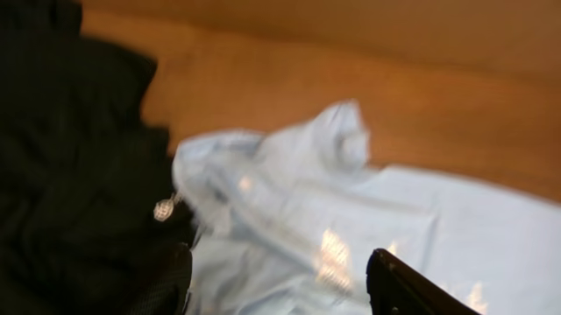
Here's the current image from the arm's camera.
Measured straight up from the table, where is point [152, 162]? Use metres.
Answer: roughly 0.038 m
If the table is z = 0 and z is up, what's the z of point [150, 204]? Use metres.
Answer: roughly 0.042 m
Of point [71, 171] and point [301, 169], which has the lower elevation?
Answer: point [301, 169]
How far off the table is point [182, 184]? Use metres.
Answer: roughly 0.025 m
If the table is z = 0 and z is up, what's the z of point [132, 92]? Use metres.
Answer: roughly 0.028 m
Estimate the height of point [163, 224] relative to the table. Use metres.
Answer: roughly 0.035 m
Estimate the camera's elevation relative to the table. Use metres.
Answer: roughly 0.359 m
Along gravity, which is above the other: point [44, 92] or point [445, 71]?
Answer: point [44, 92]
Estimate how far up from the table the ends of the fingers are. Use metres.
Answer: roughly 0.259 m
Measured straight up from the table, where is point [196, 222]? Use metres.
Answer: roughly 0.019 m
